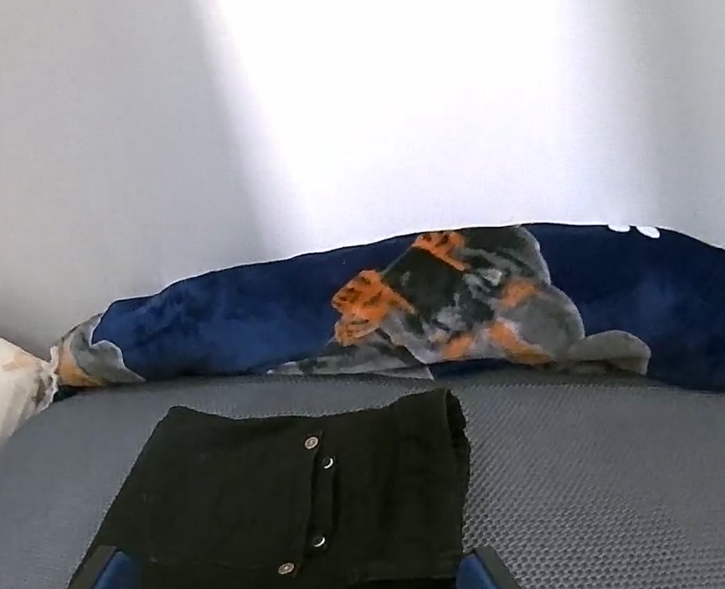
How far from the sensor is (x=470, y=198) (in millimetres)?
474

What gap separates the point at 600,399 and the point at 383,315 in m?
0.196

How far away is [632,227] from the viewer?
433 mm

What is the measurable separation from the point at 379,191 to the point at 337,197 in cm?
4.2

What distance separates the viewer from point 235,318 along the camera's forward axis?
47.5 centimetres

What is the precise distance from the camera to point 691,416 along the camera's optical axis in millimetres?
352

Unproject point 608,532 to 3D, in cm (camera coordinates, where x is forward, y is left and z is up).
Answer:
(26.9, -15.7, -13.5)

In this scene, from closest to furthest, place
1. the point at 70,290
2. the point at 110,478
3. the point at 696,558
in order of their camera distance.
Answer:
1. the point at 696,558
2. the point at 110,478
3. the point at 70,290

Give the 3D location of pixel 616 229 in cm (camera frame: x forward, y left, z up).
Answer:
(42.9, -23.0, 7.0)

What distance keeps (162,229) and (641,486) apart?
0.539m

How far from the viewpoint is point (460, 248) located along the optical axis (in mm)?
434

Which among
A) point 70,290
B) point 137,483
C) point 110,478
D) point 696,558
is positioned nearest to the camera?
point 696,558

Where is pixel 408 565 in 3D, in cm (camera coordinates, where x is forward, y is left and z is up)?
(25.3, -2.8, -14.5)

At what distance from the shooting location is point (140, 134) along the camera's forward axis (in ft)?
1.718

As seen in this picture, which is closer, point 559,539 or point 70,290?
point 559,539

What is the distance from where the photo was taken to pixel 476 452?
1.184 ft

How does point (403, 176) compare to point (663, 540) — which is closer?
point (663, 540)

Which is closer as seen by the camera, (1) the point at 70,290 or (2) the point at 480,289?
(2) the point at 480,289

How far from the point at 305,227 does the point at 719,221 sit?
41.6cm

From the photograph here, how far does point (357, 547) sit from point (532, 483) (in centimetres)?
13.2

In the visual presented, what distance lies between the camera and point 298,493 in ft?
1.014

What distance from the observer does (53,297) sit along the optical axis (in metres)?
0.649

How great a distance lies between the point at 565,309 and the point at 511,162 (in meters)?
0.146
